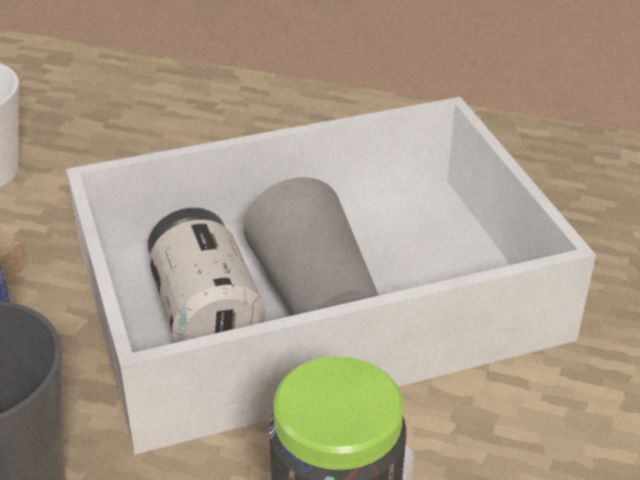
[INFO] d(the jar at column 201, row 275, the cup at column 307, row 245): 0.071 m
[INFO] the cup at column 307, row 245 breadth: 0.065 m
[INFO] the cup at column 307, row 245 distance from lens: 0.675 m
